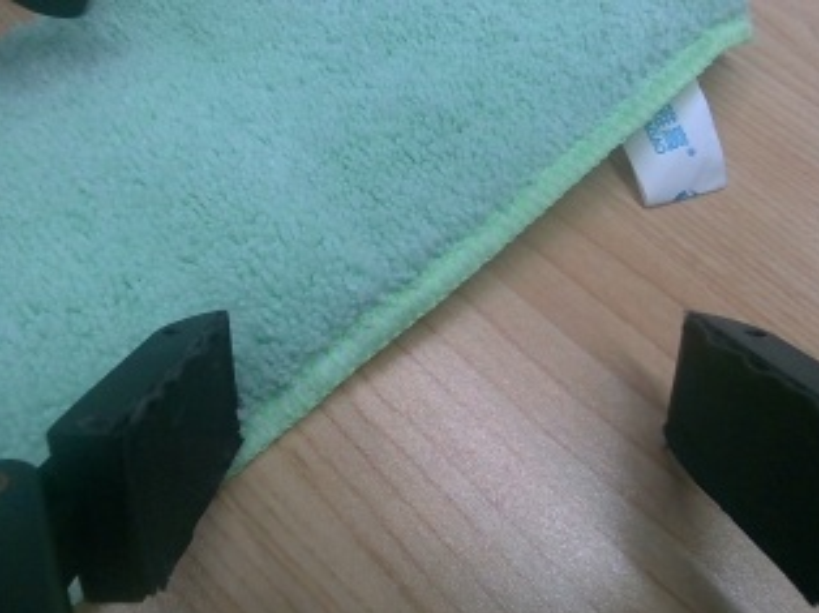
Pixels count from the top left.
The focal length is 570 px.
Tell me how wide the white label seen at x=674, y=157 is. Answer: I'd put it at 0.020 meters.
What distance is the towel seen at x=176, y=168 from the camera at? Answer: About 0.108 meters from the camera.
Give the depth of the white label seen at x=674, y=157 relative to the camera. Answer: I'd say 0.125 meters.
